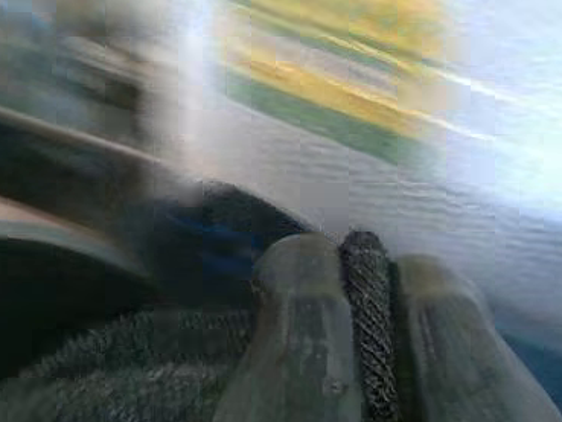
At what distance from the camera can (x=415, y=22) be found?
0.230 meters

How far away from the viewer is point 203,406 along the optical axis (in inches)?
3.39

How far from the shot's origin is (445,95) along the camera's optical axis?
240mm

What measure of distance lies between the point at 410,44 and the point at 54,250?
15.4 centimetres

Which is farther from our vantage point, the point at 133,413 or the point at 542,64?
the point at 542,64

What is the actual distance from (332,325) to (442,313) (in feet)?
0.043

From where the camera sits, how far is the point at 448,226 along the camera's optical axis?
0.275m

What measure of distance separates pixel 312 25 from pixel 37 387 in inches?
7.70

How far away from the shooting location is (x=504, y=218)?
257 mm

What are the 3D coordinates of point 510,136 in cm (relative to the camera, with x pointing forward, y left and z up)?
(23.6, -8.8, 2.9)

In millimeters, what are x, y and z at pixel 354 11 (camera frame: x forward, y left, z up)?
(241, -28, 78)

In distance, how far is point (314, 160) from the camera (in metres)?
0.295

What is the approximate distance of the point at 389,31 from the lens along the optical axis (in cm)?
23.8

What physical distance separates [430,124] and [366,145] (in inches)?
1.30

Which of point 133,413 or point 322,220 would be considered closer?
point 133,413

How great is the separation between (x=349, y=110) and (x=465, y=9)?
2.64 inches

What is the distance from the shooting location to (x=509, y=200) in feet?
0.824

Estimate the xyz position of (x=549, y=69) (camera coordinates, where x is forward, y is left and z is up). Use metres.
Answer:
(0.215, -0.094, 0.050)

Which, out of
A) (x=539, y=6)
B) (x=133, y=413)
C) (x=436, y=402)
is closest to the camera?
(x=436, y=402)

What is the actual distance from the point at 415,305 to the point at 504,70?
17.5 cm

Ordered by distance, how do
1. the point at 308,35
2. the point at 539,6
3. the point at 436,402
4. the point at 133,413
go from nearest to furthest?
the point at 436,402 < the point at 133,413 < the point at 539,6 < the point at 308,35

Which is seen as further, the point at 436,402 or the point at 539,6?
the point at 539,6

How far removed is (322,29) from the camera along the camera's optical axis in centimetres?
25.4
